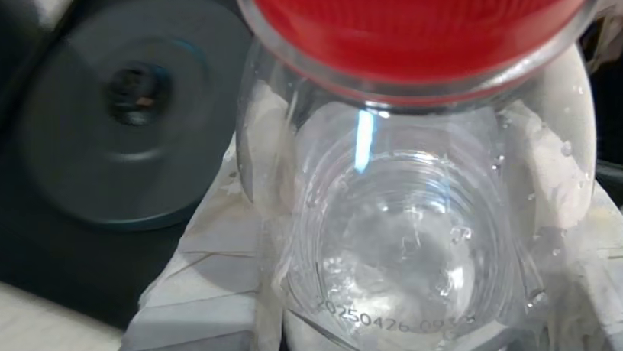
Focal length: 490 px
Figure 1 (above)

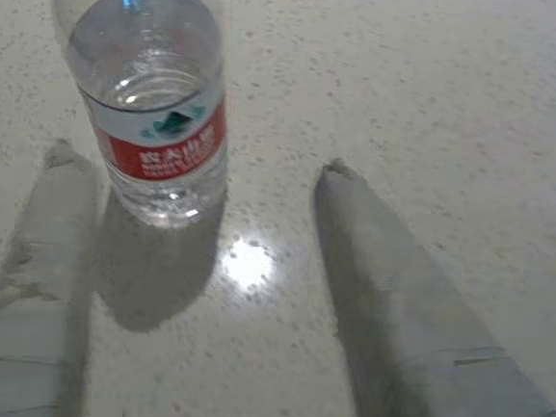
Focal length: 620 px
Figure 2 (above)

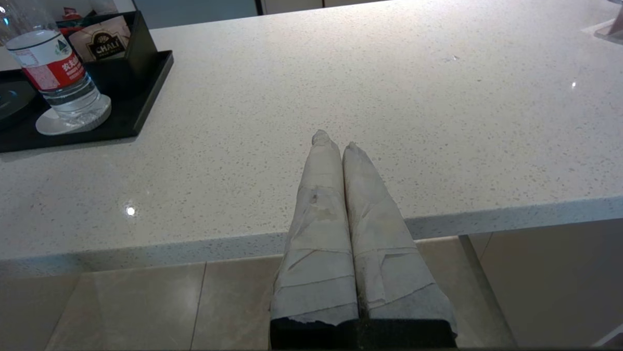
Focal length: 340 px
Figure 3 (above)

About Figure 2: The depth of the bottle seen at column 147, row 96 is 24 cm.
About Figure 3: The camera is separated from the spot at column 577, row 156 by 37 cm.
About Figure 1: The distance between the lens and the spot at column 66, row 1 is 34 cm.
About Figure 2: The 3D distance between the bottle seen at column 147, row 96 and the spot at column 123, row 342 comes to 14 cm.
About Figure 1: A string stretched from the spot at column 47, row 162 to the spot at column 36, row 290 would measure 7 cm.
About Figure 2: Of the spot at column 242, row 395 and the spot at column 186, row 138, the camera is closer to the spot at column 186, row 138.
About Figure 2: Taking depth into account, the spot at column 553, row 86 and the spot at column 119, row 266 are 27 cm apart.
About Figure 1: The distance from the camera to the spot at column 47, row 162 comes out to 29 cm.
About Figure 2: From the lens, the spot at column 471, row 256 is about 35 cm away.
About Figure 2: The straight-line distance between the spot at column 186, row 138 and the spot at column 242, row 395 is 13 cm.
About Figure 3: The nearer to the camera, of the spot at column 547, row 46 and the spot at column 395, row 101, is the spot at column 395, row 101.
